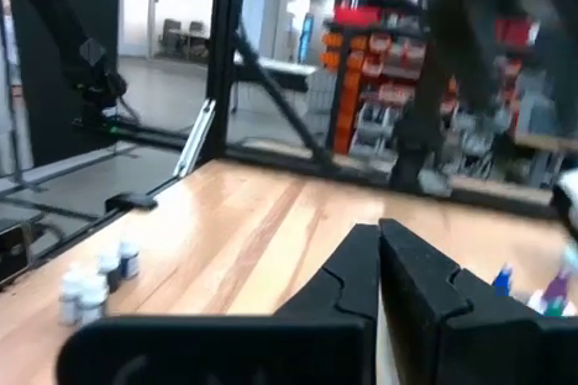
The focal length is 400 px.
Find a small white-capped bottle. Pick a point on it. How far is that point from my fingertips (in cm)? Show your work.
Where the fingertips would meet: pixel (378, 233), depth ≈ 10.9 cm
Small white-capped bottle: pixel (74, 274), depth ≈ 30.7 cm
Ahead = object depth − fingertip depth = 30.7 − 10.9 = 19.8 cm
Right of the fingertips ≈ -21.4 cm
Down from the fingertips ≈ 6.6 cm
Straight-line distance = √(ahead² + right² + down²) = √(19.8² + (-21.4)² + 6.6²) = 29.9 cm
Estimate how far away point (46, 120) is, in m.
2.434
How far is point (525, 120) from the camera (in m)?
2.176
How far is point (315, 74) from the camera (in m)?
2.708
